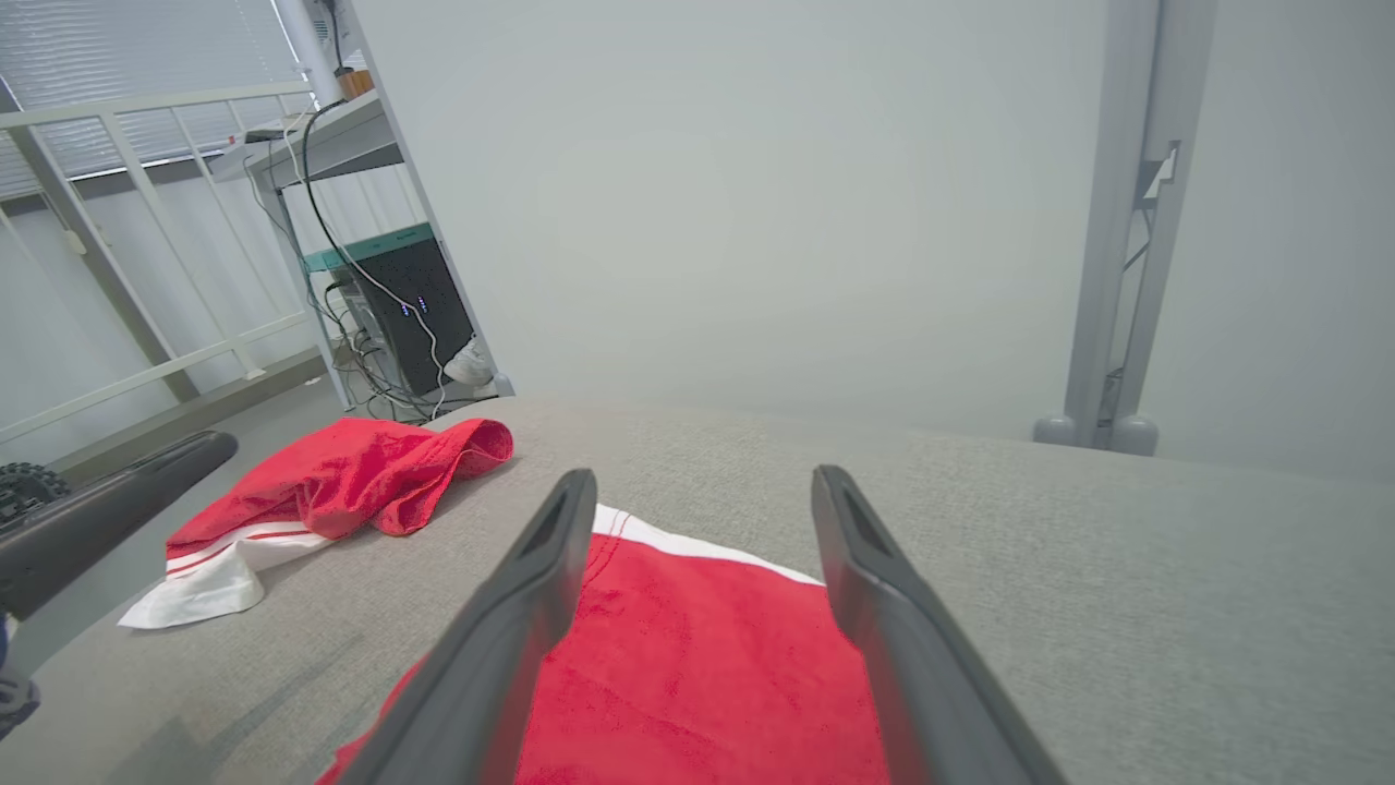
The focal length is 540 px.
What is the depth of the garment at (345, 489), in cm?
37.4
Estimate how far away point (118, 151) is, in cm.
196.8
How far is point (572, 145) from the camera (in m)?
0.733
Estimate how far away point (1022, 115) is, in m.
0.470
